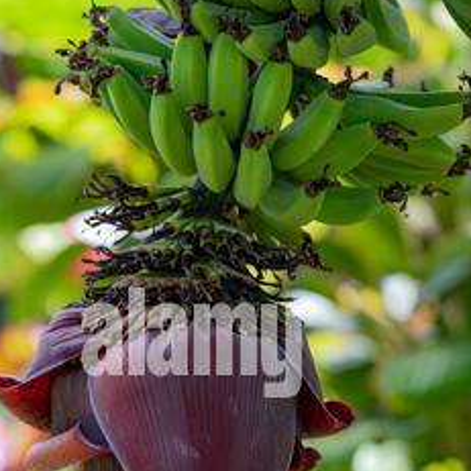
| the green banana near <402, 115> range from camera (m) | 1.2 |
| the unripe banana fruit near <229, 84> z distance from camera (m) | 1.2 |
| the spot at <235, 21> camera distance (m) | 1.2 |
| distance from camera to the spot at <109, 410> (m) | 1.1 |
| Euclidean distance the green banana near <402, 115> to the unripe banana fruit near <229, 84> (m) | 0.1 |
